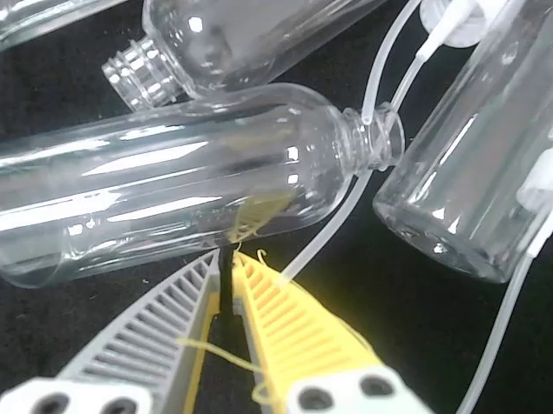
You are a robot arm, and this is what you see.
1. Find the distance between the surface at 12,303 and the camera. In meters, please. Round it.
About 0.13 meters
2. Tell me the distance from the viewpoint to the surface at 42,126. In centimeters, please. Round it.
About 14 centimeters
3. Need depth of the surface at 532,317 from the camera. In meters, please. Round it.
About 0.14 meters
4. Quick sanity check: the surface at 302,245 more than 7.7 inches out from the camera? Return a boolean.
False
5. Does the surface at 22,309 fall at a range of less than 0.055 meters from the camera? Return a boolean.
False
